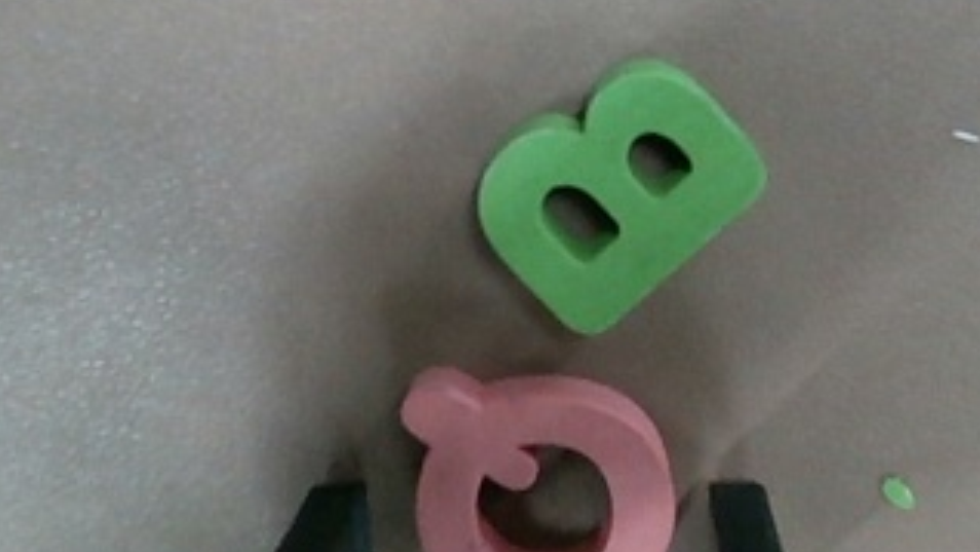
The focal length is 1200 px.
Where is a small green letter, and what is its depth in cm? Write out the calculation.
Pixel: (602, 201)
Opposite edges: (516, 271), (711, 100)
Apparent size = sqrt((711 - 516)^2 + (271 - 100)^2) = 259 px
Actual size: about 3.1 cm
Depth = focal length * actual size / apparent size = 1200 * 3.1 / 259 = 14.4 cm
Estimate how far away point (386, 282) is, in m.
0.150
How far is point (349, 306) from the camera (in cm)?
15.0
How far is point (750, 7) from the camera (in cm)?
14.4
